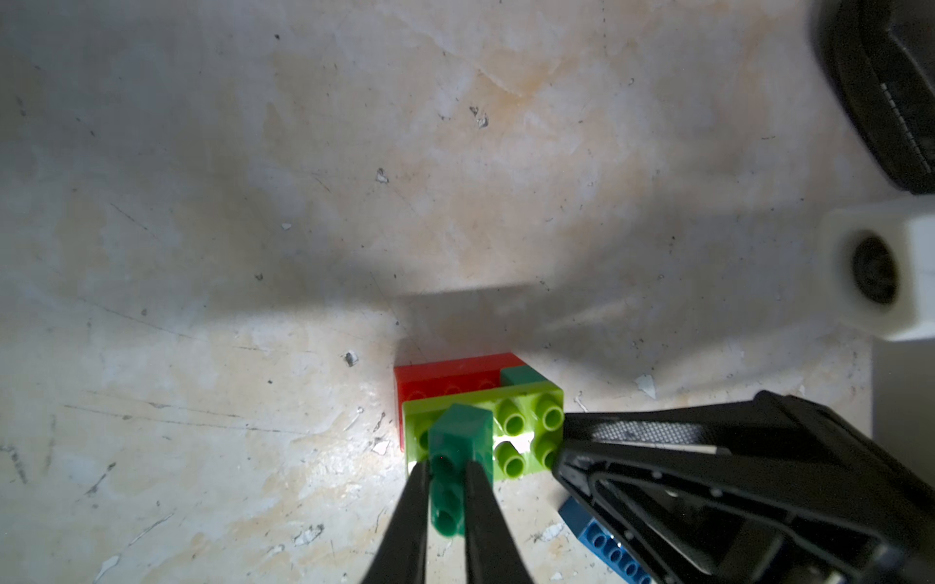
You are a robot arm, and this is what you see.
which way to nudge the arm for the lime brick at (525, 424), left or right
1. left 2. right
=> 2
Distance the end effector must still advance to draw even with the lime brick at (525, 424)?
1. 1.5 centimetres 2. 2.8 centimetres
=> 2
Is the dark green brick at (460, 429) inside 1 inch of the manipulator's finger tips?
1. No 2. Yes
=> 2
